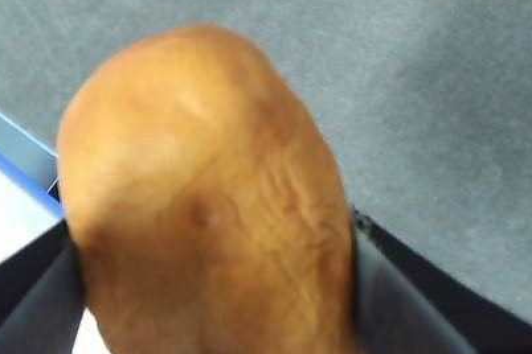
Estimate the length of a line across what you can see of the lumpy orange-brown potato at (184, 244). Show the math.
True span ≈ 5.2 cm
Opposite edges: (81, 270), (347, 204)
Span in pixels = sqrt((347 - 81)^2 + (270 - 204)^2) = 274 px
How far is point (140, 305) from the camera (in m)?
0.105
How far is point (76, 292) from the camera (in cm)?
11.0
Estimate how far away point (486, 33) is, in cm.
29.8
